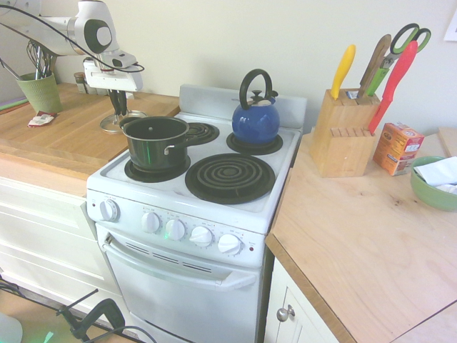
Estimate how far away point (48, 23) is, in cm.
72.6
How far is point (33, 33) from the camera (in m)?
0.690
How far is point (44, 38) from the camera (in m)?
0.726
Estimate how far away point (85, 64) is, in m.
0.919
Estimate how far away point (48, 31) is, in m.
0.725
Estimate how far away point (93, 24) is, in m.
0.728
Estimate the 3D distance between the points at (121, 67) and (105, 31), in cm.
10.5
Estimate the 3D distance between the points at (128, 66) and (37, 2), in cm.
31.8
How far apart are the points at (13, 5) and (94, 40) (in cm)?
23.3
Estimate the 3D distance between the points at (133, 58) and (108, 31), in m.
0.104
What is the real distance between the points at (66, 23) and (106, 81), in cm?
21.0
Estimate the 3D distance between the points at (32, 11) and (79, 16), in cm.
20.9
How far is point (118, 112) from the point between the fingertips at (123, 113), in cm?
1.6
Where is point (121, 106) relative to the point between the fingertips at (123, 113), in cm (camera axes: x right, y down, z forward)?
0.5, -2.0, -3.2
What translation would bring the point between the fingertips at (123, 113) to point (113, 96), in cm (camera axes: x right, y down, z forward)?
-1.5, -4.9, -4.5
